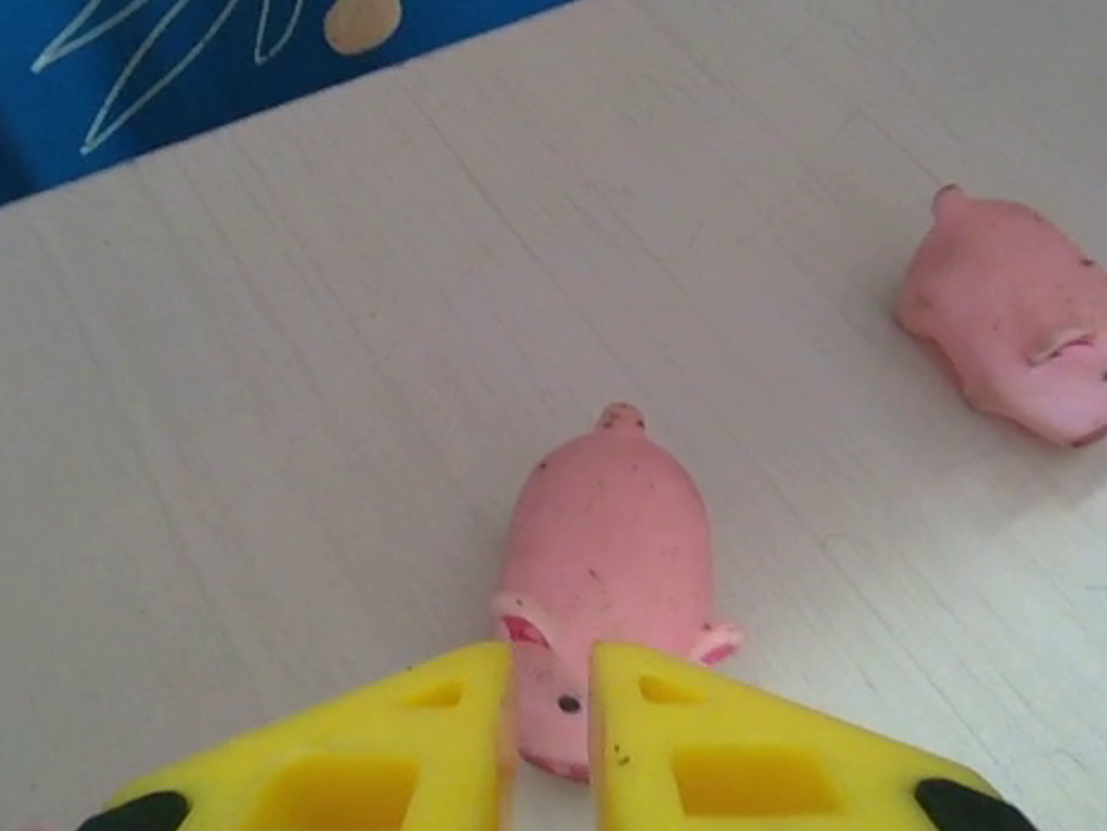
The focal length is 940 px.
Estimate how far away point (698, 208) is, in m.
0.192
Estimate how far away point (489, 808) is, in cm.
7.1
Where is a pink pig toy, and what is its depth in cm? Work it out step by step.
Location: (1041, 336)
Opposite edges: (995, 413), (1063, 237)
Size in the image = √((1063 - 995)² + (413 - 237)²) = 189 px
Physical size ≈ 3.2 cm
Distance = focal length × physical size / size in the image = 940 × 3.2 / 189 = 15.9 cm
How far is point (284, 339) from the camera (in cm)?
16.6
